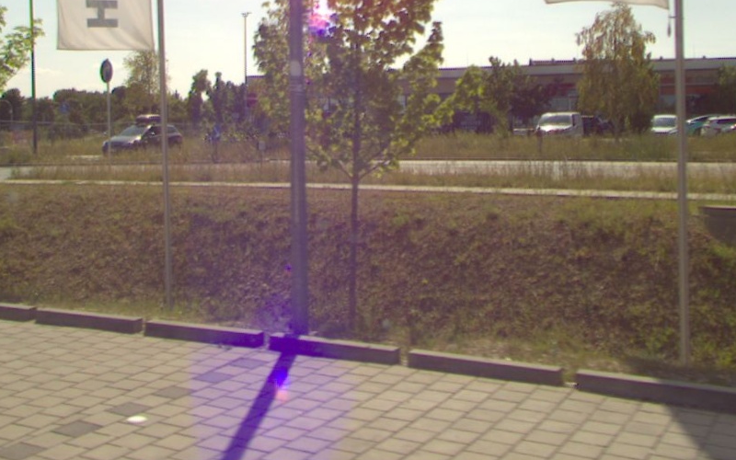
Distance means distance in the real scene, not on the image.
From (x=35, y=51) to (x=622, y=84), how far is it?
2868 centimetres

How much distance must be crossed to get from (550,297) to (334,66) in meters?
4.35

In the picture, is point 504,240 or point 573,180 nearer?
point 504,240

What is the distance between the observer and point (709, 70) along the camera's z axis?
80212 mm

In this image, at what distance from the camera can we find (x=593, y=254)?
1229cm

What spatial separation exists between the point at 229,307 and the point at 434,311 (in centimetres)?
315

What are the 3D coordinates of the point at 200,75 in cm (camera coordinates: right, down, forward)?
(-1183, -1037, 6204)

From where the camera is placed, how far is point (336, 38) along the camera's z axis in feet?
35.3

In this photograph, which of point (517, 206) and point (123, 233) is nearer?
point (517, 206)

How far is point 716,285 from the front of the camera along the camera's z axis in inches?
453

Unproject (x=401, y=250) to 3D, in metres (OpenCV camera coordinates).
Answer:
(0.47, 0.27, 13.47)

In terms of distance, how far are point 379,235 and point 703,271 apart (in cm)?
455

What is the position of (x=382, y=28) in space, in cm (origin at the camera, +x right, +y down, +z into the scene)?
(17, -240, 1113)

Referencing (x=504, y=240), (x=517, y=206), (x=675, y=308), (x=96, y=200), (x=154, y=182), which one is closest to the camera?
(x=675, y=308)

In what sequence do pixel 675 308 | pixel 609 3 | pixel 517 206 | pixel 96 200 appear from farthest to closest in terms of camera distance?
pixel 96 200, pixel 517 206, pixel 675 308, pixel 609 3

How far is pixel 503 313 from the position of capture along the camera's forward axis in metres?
12.0

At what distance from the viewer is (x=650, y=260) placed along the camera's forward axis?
12.0 meters

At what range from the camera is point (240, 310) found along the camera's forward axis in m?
13.4

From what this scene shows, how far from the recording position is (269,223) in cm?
1493

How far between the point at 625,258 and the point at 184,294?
6484 millimetres

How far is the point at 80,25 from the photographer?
41.7 ft

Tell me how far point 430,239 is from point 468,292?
1.25 m

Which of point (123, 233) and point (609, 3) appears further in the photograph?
point (123, 233)
